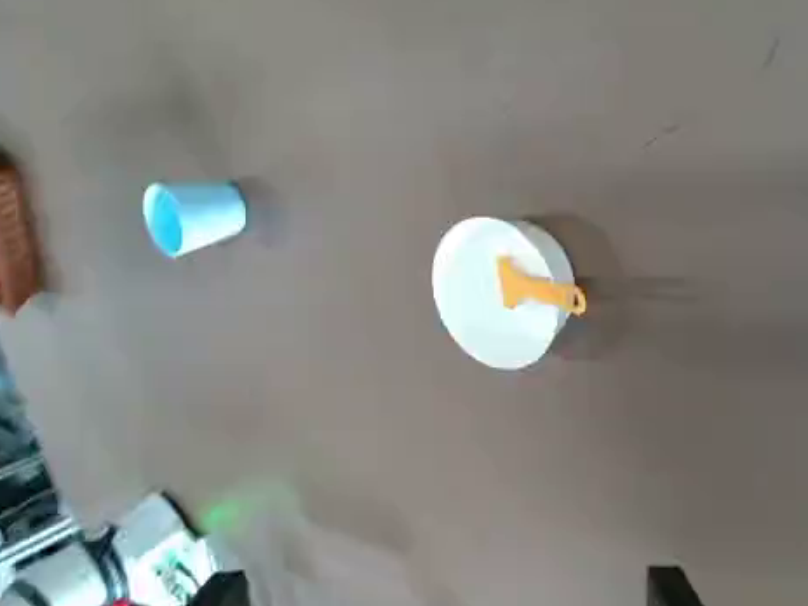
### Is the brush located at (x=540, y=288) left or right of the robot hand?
right

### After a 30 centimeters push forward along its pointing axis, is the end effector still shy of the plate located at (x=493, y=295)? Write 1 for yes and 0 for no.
1

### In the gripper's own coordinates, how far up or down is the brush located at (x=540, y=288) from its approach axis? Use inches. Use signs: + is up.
2.0

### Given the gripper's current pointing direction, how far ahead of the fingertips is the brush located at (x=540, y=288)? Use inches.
13.5

